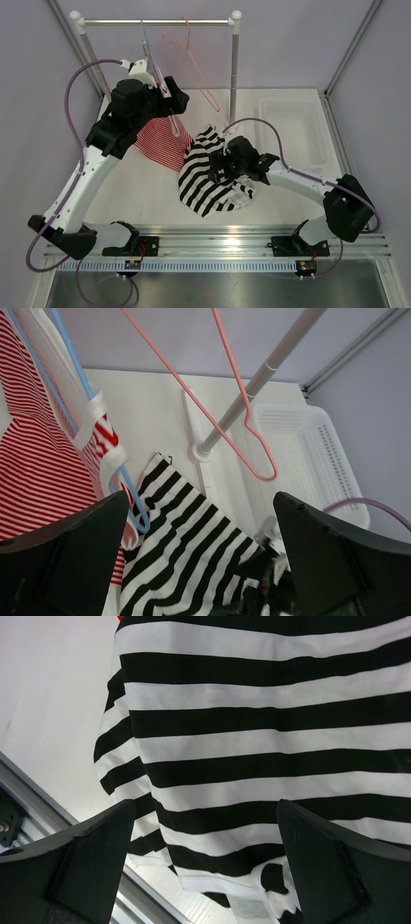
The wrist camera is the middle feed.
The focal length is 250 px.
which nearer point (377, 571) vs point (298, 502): point (377, 571)
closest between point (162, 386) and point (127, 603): point (127, 603)
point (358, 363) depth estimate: 77.3 centimeters
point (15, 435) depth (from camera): 45.7 centimeters
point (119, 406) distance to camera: 59.3 centimeters
